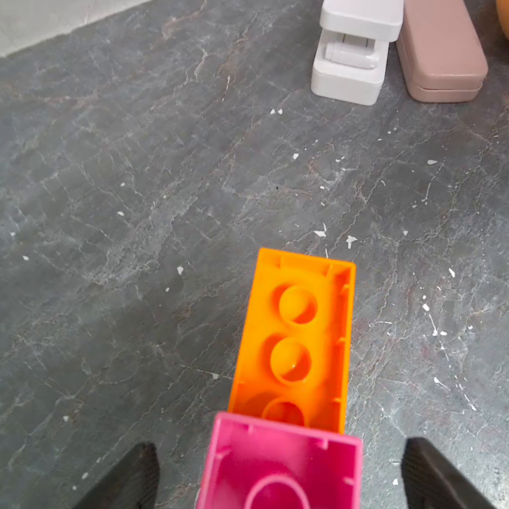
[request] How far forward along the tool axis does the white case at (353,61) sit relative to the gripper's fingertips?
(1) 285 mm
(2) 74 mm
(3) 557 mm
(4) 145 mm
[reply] (1)
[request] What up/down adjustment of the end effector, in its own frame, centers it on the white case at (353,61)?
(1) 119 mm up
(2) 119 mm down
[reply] (1)
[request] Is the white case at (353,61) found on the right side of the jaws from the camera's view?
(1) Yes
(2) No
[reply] (1)
